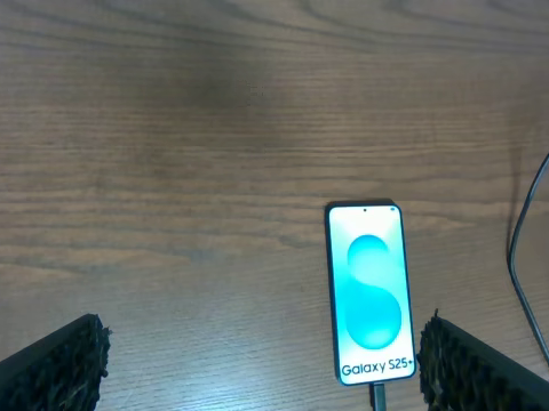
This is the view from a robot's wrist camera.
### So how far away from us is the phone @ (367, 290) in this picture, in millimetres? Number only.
333

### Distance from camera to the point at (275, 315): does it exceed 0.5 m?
No.

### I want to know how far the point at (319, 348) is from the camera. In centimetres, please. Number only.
32.4

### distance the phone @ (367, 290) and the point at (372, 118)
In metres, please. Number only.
0.169

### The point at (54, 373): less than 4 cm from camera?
No.

